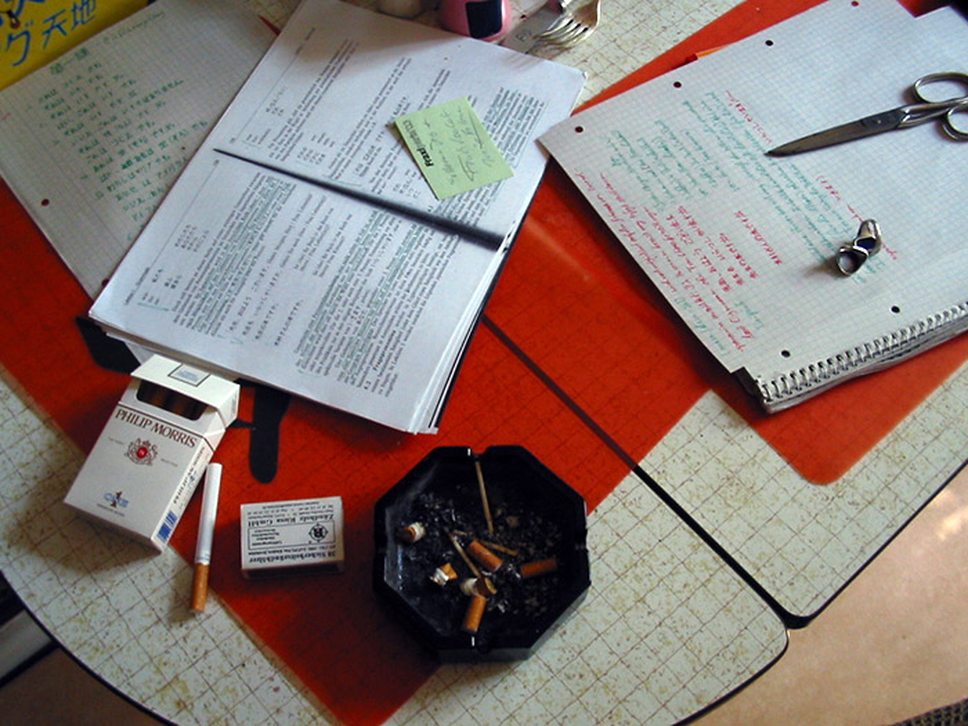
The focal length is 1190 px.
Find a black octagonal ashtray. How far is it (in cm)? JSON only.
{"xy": [481, 552], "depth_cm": 62.1}
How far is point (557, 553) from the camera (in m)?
0.626
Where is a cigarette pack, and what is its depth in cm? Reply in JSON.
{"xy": [155, 450], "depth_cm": 64.4}
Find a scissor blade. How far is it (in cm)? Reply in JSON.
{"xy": [842, 133], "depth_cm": 75.6}
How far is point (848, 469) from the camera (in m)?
0.678
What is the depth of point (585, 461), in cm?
67.5
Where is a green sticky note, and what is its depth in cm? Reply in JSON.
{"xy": [452, 148], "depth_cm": 75.5}
